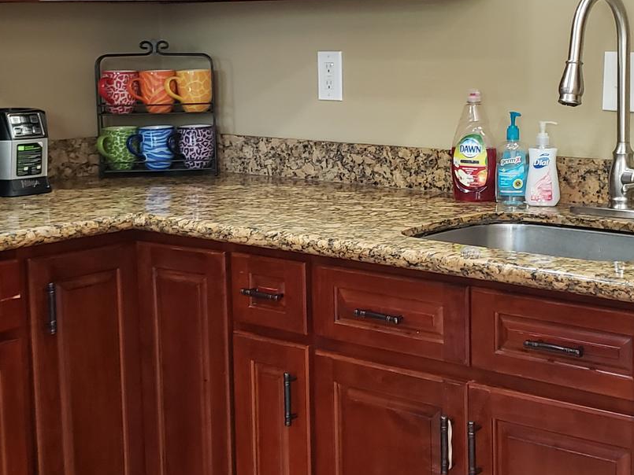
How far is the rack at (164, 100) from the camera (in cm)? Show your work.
Opposite edges: (156, 41), (156, 174)
True size ≈ 35.5 cm
Size in pixels = 174 - 41 = 133 px
Focal length ≈ 1210 px
Distance = focal length * true size / size in pixels = 1210 * 35.5 / 133 = 323.0 cm
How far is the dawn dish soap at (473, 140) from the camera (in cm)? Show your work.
Opposite edges: (473, 91), (473, 202)
True size ≈ 25.0 cm
Size in pixels = 202 - 91 = 111 px
Distance = focal length * true size / size in pixels = 1210 * 25.0 / 111 = 272.5 cm
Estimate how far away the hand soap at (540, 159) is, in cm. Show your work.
Opposite edges: (542, 121), (542, 208)
True size ≈ 18.8 cm
Size in pixels = 208 - 121 = 87 px
Distance = focal length * true size / size in pixels = 1210 * 18.8 / 87 = 261.5 cm
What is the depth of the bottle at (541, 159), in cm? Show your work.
Opposite edges: (543, 121), (543, 208)
True size ≈ 18.9 cm
Size in pixels = 208 - 121 = 87 px
Distance = focal length * true size / size in pixels = 1210 * 18.9 / 87 = 262.9 cm
